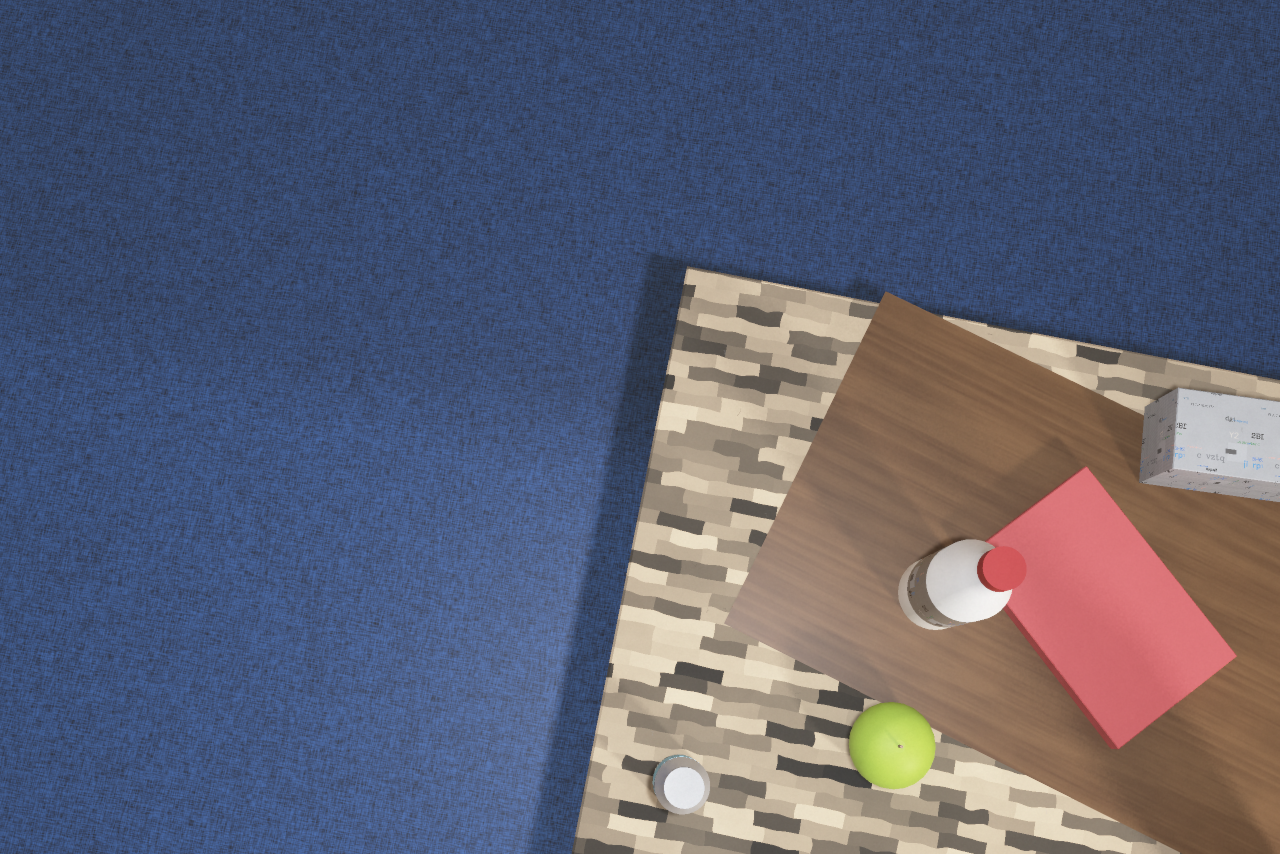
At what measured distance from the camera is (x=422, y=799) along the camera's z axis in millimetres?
1833

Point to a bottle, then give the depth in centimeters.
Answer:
[681,784], 110.8 centimeters

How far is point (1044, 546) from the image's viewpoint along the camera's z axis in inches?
48.41

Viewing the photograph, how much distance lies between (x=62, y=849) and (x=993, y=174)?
1.458 metres

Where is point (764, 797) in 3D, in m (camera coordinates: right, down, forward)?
(0.101, 0.300, 1.210)

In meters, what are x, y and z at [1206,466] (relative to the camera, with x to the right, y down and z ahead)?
(0.449, 0.031, 1.185)

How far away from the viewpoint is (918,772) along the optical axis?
1.164 meters

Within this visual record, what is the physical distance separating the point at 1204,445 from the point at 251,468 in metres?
1.185

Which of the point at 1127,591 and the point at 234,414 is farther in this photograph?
the point at 234,414

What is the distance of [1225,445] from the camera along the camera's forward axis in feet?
3.899

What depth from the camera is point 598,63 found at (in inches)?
79.24

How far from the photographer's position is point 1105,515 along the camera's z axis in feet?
4.052

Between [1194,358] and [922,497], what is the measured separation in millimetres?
858

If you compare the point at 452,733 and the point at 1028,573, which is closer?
the point at 1028,573

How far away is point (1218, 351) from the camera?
1951 mm

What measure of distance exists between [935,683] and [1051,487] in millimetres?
193

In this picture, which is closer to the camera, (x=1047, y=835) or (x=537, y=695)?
(x=1047, y=835)

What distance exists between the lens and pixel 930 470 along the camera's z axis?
1.261m
